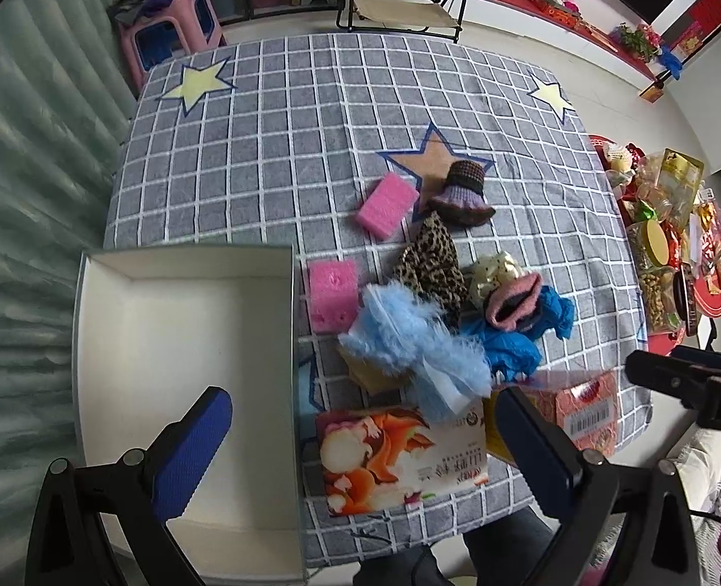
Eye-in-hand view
How much distance separates the camera from the surface at (365, 441)? (in meters) No need to be exact. Tell me briefly.
=> It's about 0.23 m away.
I'm trying to figure out if the surface at (555, 441) or the surface at (387, 254) is closer to the camera. Which? Tell me briefly.
=> Going with the surface at (555, 441).
Is the surface at (401, 373) located more distant from the camera compared to the surface at (493, 477)? True or false?
=> false
Tell me how far into the scene the surface at (119, 372) sits, measured from the camera. (in meters) No need to be exact. Tell me briefly.
=> Approximately 0.25 m.
I want to know how far the surface at (465, 318) is from the camera. (in meters) No need to be exact. Tell me briefly.
=> That's 0.33 m.
